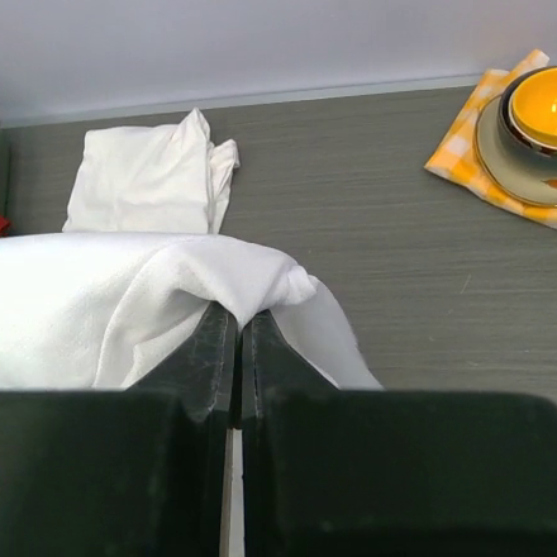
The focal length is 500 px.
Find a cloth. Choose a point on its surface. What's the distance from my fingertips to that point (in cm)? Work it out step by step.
Where the fingertips would meet: at (239, 312), depth ≈ 14.9 cm
Cloth: at (161, 177), depth ≈ 70.8 cm
Ahead = object depth − fingertip depth = 70.8 − 14.9 = 55.9 cm
Right of the fingertips ≈ -12.2 cm
Down from the fingertips ≈ -12.4 cm
Total distance = √(ahead² + right² + down²) = √(55.9² + (-12.2)² + (-12.4)²) = 58.5 cm
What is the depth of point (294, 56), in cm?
73.5
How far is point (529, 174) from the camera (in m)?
0.595
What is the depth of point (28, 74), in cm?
80.7
